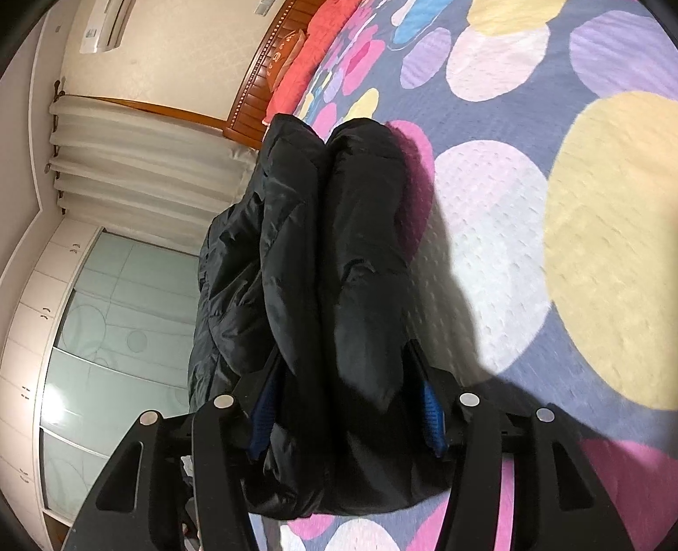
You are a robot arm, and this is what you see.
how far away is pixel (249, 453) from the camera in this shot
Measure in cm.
approx. 6.3 cm
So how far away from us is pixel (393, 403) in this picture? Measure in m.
approx. 0.087 m
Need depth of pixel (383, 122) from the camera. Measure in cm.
approx. 22.3 cm
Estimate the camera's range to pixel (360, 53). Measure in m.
approx. 0.349 m
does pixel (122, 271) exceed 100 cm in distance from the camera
yes
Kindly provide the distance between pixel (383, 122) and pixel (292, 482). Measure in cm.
approx. 27.2 cm
